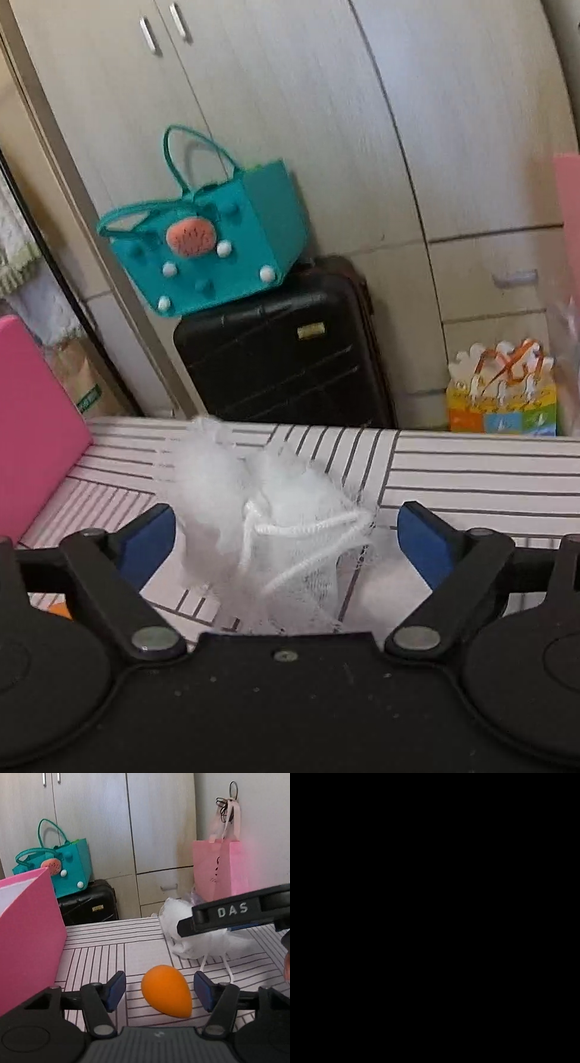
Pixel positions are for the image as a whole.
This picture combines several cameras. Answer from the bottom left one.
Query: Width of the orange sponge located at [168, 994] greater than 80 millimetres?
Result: no
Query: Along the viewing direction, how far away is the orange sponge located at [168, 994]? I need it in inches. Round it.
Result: about 6 inches
